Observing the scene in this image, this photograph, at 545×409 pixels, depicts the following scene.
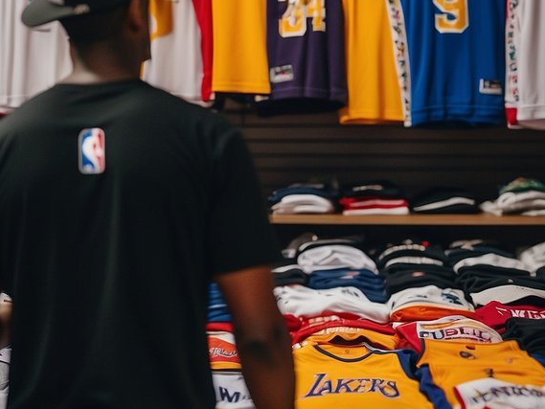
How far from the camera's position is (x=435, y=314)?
341 cm

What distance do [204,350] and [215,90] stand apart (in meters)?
2.40

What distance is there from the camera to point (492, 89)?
4.02 m

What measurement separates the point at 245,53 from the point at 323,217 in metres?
0.80

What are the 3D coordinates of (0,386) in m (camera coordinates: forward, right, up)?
(2.70, -0.84, -0.57)

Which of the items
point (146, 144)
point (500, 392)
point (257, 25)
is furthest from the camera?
point (257, 25)

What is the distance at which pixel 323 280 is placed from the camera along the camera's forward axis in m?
3.83

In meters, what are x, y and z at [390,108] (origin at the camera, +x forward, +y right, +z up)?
(4.01, 0.50, 0.42)

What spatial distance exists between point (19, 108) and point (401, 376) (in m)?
1.80

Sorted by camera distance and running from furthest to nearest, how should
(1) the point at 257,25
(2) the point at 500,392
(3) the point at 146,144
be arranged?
1. (1) the point at 257,25
2. (2) the point at 500,392
3. (3) the point at 146,144

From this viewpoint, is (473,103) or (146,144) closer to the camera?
(146,144)

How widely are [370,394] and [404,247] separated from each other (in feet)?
4.70

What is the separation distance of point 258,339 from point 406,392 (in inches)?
53.8

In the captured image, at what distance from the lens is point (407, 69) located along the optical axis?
13.1 ft

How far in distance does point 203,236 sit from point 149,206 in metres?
0.12

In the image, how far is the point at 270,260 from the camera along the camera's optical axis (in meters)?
1.56

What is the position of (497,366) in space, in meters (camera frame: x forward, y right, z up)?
(2.96, 0.70, -0.51)

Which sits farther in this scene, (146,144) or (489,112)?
(489,112)

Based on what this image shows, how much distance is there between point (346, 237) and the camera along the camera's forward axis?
4.26 metres

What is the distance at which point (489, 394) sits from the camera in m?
2.68

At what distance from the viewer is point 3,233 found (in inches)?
59.4

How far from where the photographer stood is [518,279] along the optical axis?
386 centimetres

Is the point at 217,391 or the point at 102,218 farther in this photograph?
the point at 217,391
